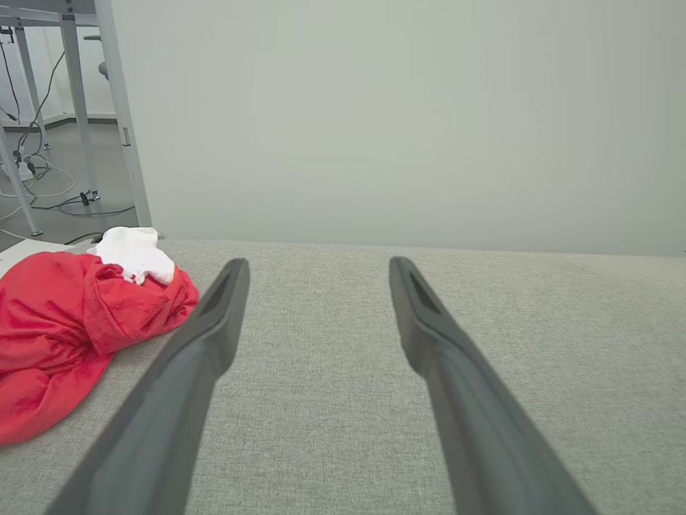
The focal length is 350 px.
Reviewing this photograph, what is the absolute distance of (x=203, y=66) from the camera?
54.9cm

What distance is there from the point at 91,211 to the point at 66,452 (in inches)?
56.34

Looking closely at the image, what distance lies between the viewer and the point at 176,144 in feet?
2.019

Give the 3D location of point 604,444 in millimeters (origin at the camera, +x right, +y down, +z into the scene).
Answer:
(179, 128, 254)

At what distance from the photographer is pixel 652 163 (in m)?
0.674

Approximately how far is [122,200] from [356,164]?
4.108 feet

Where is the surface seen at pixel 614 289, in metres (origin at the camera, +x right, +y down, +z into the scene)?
(0.315, 0.037, 0.433)

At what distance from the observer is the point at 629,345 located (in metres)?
0.342

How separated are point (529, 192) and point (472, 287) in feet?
1.290

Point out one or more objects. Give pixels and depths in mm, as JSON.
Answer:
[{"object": "wall", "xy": [419, 121], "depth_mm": 615}]

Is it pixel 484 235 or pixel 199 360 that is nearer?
pixel 199 360

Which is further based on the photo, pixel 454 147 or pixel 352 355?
pixel 454 147

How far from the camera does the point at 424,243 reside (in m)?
0.743

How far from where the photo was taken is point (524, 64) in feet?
1.883

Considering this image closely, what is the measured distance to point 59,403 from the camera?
8.38 inches

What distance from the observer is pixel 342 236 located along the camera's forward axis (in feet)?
2.387

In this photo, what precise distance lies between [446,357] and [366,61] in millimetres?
592

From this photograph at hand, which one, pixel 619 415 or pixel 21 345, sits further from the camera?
pixel 619 415
